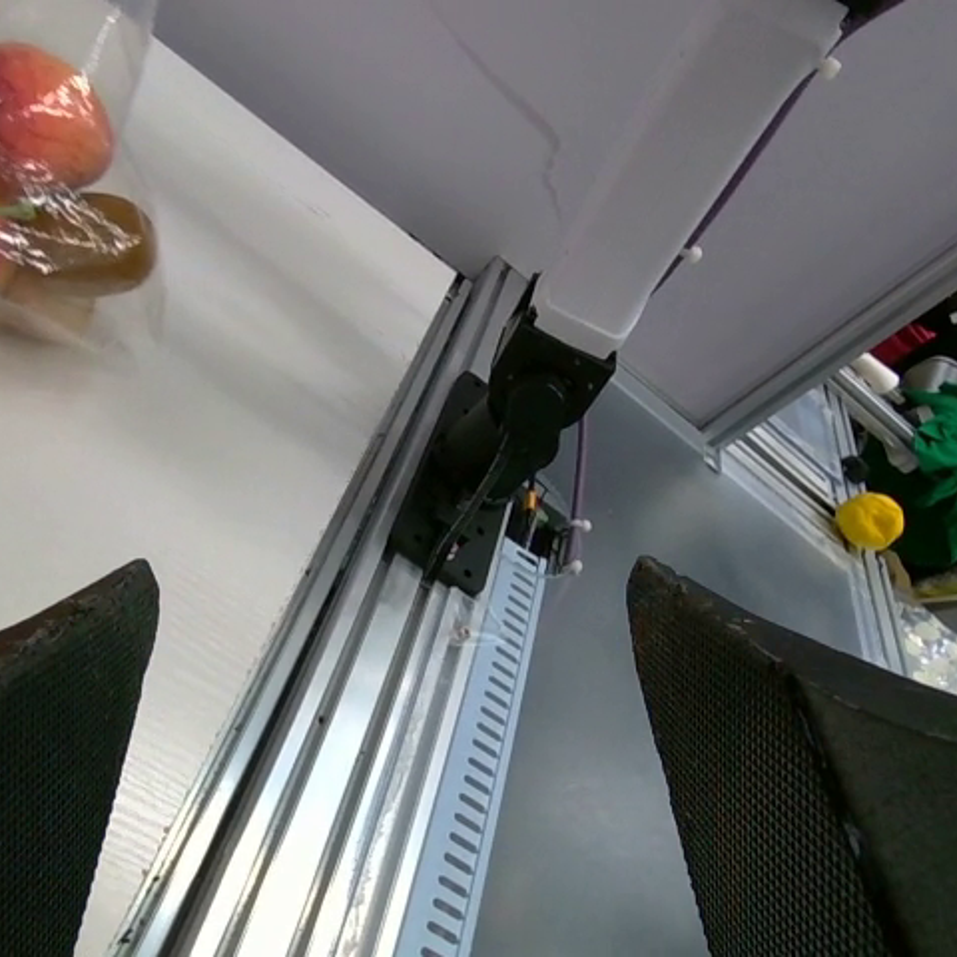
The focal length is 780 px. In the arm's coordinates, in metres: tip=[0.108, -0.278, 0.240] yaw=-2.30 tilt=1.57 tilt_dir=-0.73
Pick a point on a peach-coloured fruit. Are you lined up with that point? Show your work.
Peach-coloured fruit: at (26, 114)
Spot straight below the gripper: (78, 852)
Error right in the picture ≈ -0.118 m
Error up in the picture ≈ 0.250 m
Picture right, in the arm's axes = (cos(yaw), sin(yaw)) = (cos(-2.30), sin(-2.30)) = (-0.666, -0.746)
Picture up, in the arm's axes = (-sin(yaw), cos(yaw)) = (0.746, -0.666)
Move = error right × picture right + error up × picture up = -0.118 × (-0.666, -0.746) + 0.250 × (0.746, -0.666) = (0.265, -0.078) m
Goal = tip + move = (0.108, -0.278) + (0.265, -0.078) = (0.373, -0.356) m
Length of the move = √(0.265² + (-0.078)²) = 0.276 m
Lined up (within 0.02 m)? 0.276 ≥ 0.02, so no
